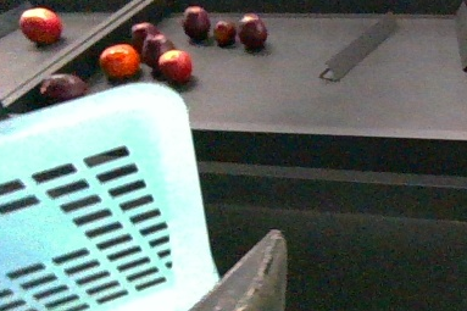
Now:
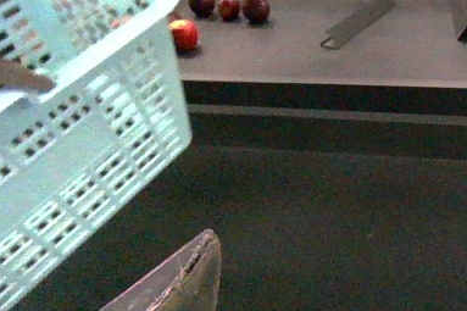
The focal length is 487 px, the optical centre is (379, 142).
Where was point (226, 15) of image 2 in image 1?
[221, 40]
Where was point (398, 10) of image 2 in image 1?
[400, 33]
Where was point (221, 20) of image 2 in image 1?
[216, 45]
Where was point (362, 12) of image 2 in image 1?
[363, 38]
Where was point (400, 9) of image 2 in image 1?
[402, 31]
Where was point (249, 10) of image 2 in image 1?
[245, 35]
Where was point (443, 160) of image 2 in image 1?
[450, 221]
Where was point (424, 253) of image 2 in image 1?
out of view
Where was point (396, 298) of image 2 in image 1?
out of view
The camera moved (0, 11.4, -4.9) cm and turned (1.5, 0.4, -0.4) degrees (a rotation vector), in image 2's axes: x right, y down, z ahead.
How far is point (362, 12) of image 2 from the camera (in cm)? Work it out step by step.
Same point in image 1: (363, 38)
Lens distortion: small
Without the rotation = (363, 38) rotated by (-1.5, -0.4, 0.4) degrees = (360, 51)
Disparity in y = 51 - 12 = 39 px
Pixels from centre = 51 - 142 = -91 px
Depth = (focal length * move down - pixels from centre * move ahead) / disparity = (487 * 11.4 - (-91) * (-4.9)) / 39 = (5551.8 - 445.9) / 39 = 5105.9 / 39 = 130.9 cm
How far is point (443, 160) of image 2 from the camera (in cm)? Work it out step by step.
Same point in image 1: (450, 221)
Lens distortion: small
Without the rotation = (450, 221) rotated by (-1.5, -0.4, 0.4) degrees = (446, 235)
Disparity in y = 235 - 160 = 75 px
Pixels from centre = 235 - 142 = 93 px
Depth = (focal length * move down - pixels from centre * move ahead) / disparity = (487 * 11.4 - 93 * (-4.9)) / 75 = (5551.8 - (-455.7)) / 75 = 6007.5 / 75 = 80.1 cm
